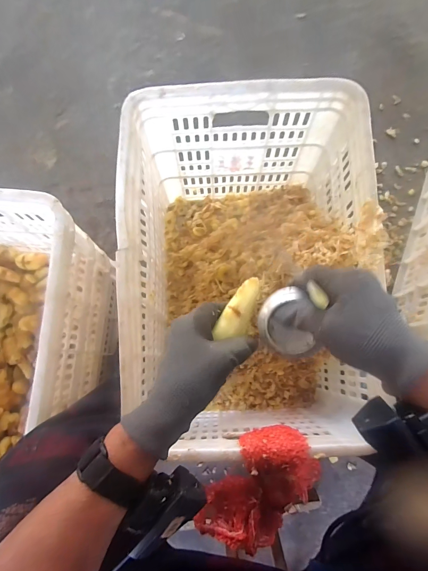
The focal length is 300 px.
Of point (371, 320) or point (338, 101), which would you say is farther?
point (338, 101)

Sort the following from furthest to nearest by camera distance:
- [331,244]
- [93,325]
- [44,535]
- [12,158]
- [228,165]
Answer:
[12,158], [228,165], [93,325], [331,244], [44,535]

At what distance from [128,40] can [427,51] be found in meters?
0.77

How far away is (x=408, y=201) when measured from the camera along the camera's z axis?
2.477 ft

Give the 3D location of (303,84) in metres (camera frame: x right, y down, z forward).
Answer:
(0.127, -0.275, 0.484)

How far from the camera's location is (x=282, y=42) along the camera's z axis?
2.824 feet

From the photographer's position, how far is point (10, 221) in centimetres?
51.8

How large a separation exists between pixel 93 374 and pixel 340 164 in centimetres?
58.0

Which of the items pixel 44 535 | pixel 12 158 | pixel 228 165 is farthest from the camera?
pixel 12 158

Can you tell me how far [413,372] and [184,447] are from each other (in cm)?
28.0

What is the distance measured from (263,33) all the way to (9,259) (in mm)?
822

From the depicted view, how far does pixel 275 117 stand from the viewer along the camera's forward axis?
21.31 inches

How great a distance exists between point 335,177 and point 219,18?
0.61 meters

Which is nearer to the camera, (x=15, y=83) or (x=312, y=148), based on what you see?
(x=312, y=148)

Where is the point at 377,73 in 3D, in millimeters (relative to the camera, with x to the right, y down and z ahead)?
(384, -481, 808)

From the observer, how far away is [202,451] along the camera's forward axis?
14.07 inches

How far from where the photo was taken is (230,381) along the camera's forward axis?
0.60 m

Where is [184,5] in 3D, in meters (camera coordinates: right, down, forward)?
(-0.075, -0.690, 0.896)

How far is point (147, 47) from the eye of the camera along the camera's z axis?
0.87m

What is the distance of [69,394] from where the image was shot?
0.48 metres

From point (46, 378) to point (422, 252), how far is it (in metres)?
0.73

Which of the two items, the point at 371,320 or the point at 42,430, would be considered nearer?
the point at 371,320

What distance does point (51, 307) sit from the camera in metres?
0.42
